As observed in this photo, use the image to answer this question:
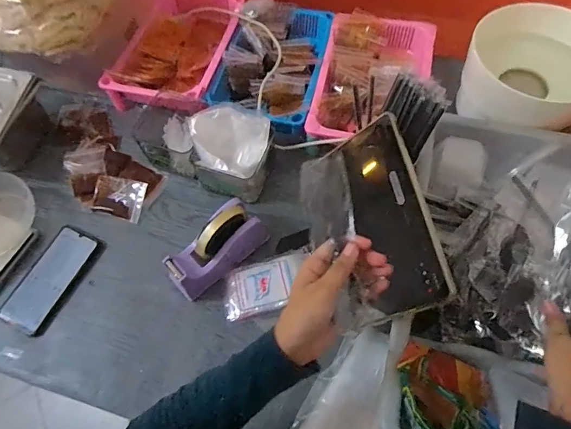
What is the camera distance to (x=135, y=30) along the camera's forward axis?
0.815m

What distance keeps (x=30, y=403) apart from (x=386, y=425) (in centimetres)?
139.3

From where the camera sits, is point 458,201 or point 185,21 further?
point 185,21

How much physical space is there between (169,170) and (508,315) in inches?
22.39

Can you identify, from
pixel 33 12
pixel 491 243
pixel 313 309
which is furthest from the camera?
pixel 33 12

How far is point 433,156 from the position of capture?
61.3 centimetres

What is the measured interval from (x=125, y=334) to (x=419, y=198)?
0.475 meters

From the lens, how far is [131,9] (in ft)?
2.683

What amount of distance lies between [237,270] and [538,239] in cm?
40.3

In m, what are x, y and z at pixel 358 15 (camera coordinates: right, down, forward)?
(0.135, -0.370, 0.744)

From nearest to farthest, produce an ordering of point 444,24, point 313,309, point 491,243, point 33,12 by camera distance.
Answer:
point 313,309, point 491,243, point 33,12, point 444,24

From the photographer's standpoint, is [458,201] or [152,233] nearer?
[458,201]

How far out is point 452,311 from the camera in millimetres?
497

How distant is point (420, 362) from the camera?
44.0 cm

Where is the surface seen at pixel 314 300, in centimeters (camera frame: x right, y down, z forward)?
(2.5, 7.4, 34.2)

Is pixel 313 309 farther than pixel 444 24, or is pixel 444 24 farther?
pixel 444 24

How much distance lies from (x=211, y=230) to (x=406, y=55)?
20.53 inches

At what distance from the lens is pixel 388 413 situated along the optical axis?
1.359 ft

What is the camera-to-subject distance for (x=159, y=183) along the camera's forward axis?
0.702m

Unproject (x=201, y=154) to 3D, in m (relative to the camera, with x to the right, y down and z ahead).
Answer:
(-0.135, -0.097, 0.639)

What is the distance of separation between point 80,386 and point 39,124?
1.600 ft

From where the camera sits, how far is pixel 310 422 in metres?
0.506

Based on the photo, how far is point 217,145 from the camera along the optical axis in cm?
63.6
